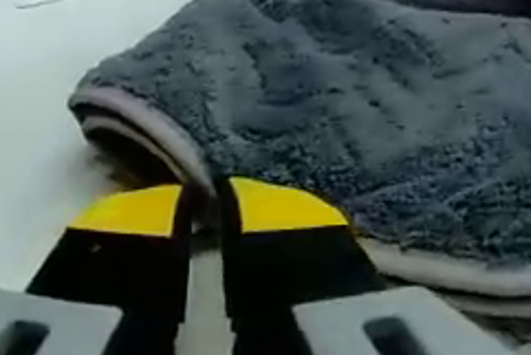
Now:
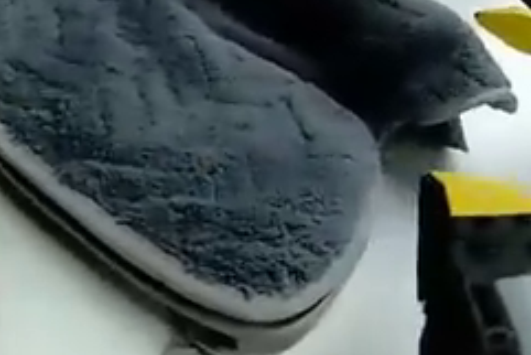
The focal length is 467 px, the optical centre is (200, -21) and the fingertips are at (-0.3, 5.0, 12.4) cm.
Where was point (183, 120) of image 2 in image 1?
[426, 111]
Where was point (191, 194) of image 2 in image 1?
[467, 185]
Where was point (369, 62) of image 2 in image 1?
out of view
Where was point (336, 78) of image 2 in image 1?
out of view
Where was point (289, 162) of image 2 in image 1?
out of view
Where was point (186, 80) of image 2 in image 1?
[409, 67]
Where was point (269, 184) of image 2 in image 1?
out of view
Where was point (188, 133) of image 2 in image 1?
[438, 122]
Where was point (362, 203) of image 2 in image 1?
out of view
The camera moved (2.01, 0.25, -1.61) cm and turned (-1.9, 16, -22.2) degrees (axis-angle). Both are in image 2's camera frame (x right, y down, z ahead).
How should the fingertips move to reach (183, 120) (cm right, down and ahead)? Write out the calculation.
Same point in image 1: (426, 111)
Lens distortion: too large to triangulate
Estimated depth ≈ 15.6 cm
Right of the camera ≈ -0.6 cm
Down from the camera ≈ 4.9 cm
From the fingertips = (right, down, depth) − fingertips = (-0.6, 4.9, 15.6) − (-0.3, 5.0, 12.4) = (-0.3, -0.1, 3.2) cm
Between the fingers? no
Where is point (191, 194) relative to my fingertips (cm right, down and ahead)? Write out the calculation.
Same point in image 1: (467, 185)
Lens distortion: too large to triangulate
Estimated depth ≈ 12.8 cm
Right of the camera ≈ -0.3 cm
Down from the camera ≈ 6.4 cm
From the fingertips = (right, down, depth) − fingertips = (-0.3, 6.4, 12.8) − (-0.3, 5.0, 12.4) = (0.0, 1.4, 0.4) cm
Between the fingers? maybe
